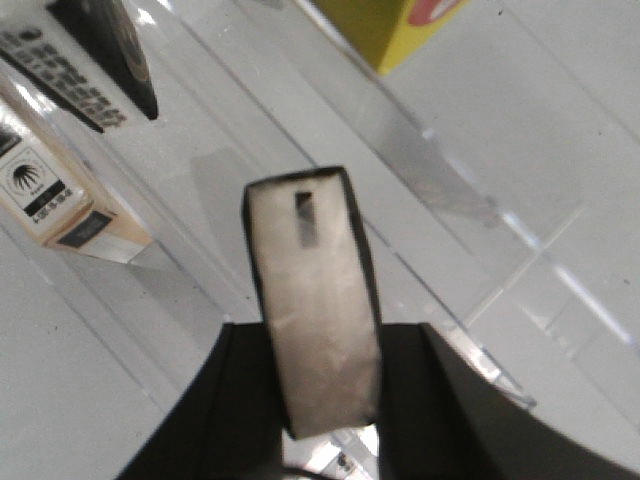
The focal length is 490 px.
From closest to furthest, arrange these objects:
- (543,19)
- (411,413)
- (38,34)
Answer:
(411,413) → (38,34) → (543,19)

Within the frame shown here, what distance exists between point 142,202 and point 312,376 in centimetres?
18.6

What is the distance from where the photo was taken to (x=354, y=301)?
3.59 inches

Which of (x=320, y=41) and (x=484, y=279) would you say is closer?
(x=320, y=41)

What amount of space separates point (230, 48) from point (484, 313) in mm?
195

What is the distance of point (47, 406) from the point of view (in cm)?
23.7

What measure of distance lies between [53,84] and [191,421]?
0.346ft

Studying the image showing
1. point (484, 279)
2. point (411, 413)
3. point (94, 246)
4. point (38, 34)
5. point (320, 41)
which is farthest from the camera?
point (484, 279)

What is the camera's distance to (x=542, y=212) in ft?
0.880

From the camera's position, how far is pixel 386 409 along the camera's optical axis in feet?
0.291

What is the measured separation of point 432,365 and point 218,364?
0.140ft

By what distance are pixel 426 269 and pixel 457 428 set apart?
0.596ft

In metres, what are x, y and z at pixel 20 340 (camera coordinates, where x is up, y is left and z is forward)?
(-0.054, 0.143, 0.240)

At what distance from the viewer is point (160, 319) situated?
0.245 metres

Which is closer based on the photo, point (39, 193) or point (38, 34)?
point (38, 34)

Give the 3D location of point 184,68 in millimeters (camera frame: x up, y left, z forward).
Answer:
(85, 70, 262)

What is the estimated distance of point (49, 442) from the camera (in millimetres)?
235

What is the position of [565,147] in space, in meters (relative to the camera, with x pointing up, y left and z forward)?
(0.045, -0.137, 0.274)

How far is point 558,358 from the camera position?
25.8cm

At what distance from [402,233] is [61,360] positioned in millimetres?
181

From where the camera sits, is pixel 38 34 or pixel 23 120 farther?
pixel 23 120

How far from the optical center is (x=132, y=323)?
244 mm

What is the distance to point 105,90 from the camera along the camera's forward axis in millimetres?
152
